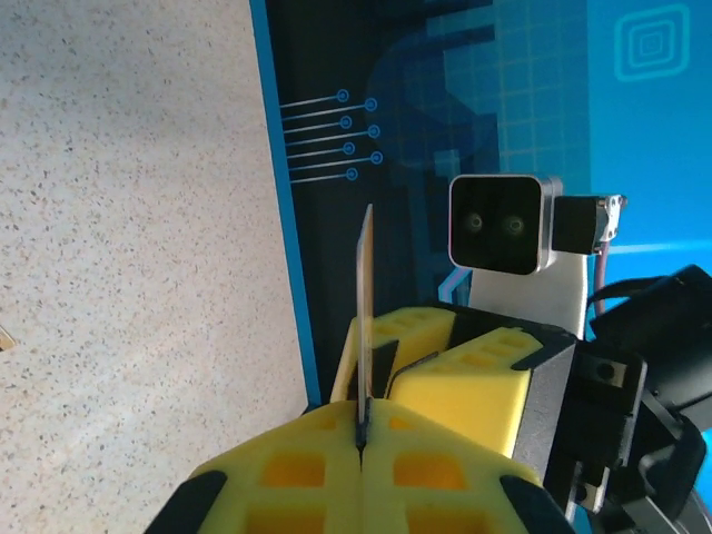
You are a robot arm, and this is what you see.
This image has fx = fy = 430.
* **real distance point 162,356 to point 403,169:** 0.409 m.
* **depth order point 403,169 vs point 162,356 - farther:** Point 403,169.
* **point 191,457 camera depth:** 0.386 m.
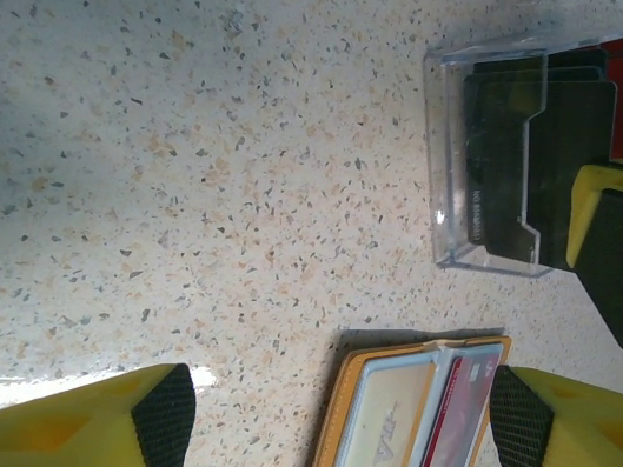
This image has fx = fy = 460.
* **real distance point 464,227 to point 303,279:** 0.106 m.
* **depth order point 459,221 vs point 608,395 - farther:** Point 459,221.
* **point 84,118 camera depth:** 0.122 m.
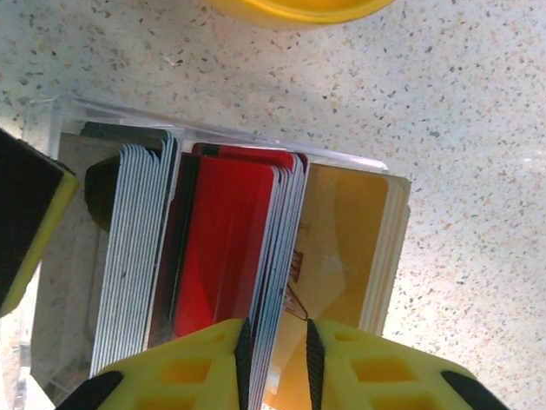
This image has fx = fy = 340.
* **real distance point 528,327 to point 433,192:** 0.156 m.
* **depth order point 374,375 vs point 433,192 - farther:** Point 433,192.
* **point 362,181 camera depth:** 0.100 m.
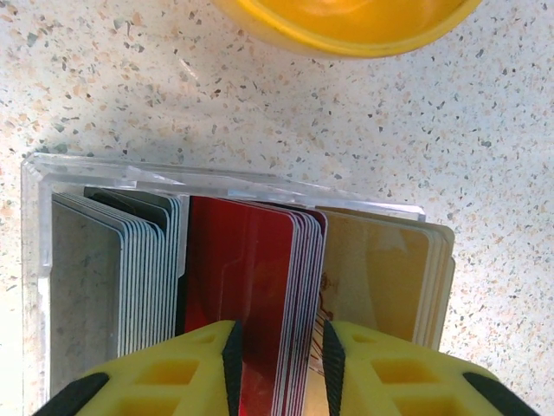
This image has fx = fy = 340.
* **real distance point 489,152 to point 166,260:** 0.182 m.
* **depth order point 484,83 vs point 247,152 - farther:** Point 484,83.
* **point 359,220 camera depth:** 0.092 m.
